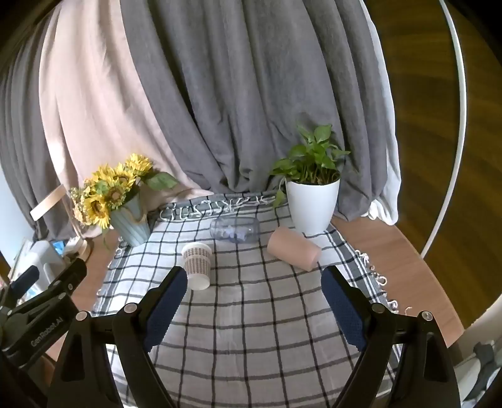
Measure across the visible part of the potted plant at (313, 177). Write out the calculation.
True size: about 16.2 cm
Endpoints: (273, 167), (339, 185)
Apparent size = sqrt((339 - 273)^2 + (185 - 167)^2) = 68 px
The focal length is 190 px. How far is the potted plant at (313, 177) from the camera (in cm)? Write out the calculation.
Distance from the camera = focal length * true size / apparent size = 190 * 16.2 / 68 = 45.3 cm
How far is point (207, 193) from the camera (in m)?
0.68
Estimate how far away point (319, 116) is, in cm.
43.9
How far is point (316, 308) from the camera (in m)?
0.33
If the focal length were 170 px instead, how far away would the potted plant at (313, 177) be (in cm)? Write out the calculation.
Distance from the camera = focal length * true size / apparent size = 170 * 16.2 / 68 = 40.5 cm
